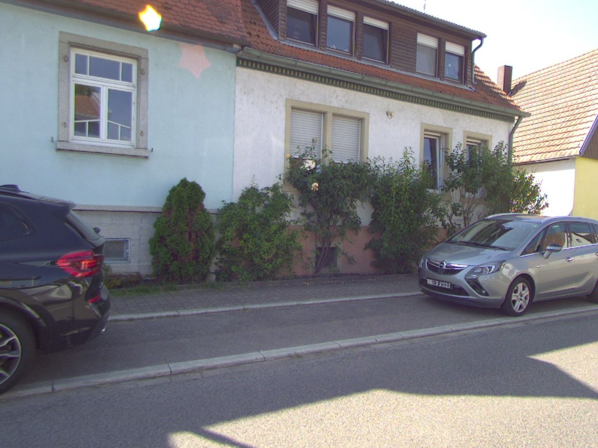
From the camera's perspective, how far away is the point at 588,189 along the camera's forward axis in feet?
51.3

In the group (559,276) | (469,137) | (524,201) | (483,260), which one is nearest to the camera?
(483,260)

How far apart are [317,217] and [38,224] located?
6.83m

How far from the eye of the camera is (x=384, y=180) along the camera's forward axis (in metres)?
10.3

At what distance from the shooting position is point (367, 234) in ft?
35.8

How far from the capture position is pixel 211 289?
7.89m

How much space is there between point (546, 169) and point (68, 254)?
653 inches

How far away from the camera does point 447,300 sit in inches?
304

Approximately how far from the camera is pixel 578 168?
1524 cm

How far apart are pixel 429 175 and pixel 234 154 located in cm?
617

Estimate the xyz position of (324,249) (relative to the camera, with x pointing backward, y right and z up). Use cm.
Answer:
(-998, 58, -54)

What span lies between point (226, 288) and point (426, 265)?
354 cm

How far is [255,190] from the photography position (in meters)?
9.45

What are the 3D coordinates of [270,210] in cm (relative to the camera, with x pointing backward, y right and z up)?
(-899, -58, 26)

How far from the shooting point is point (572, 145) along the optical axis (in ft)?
49.2

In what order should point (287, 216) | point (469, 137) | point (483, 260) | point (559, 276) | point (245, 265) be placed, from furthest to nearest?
1. point (469, 137)
2. point (287, 216)
3. point (245, 265)
4. point (559, 276)
5. point (483, 260)

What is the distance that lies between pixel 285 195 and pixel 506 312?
196 inches

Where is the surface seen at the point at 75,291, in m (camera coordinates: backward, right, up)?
(-3.86, -1.92, -0.56)

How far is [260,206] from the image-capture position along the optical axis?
9484mm

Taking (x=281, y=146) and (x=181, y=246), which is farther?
(x=281, y=146)

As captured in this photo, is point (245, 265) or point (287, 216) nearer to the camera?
point (245, 265)

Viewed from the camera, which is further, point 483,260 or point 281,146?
point 281,146

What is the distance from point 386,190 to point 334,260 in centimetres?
203
